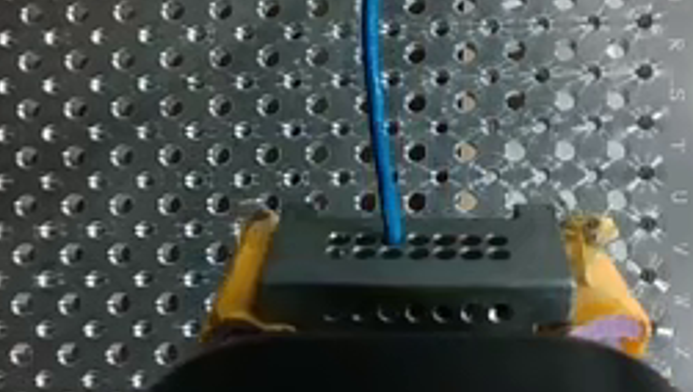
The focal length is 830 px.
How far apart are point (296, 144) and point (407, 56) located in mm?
58

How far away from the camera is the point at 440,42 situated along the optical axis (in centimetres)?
33.7

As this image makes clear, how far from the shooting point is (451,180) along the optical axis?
1.098 ft

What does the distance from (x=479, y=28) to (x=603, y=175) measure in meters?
0.078

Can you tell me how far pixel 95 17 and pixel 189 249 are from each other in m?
0.104

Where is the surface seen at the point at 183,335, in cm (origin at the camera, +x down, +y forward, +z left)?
(5.7, 34.5, 6.6)

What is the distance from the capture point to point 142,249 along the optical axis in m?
0.350

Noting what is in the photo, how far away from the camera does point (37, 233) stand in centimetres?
35.7

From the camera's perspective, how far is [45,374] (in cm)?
35.3

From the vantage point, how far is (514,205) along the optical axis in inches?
12.90

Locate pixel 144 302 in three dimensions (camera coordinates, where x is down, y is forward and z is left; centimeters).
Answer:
(4.4, 34.9, 8.2)

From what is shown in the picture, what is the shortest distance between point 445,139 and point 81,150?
0.499 feet

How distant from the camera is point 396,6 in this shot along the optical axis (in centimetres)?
34.1

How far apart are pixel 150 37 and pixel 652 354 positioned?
244mm

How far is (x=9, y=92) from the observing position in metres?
0.366

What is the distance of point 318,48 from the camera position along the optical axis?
0.347 meters

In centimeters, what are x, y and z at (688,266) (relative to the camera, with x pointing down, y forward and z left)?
(2.8, 32.1, -13.6)

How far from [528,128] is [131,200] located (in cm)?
16.6
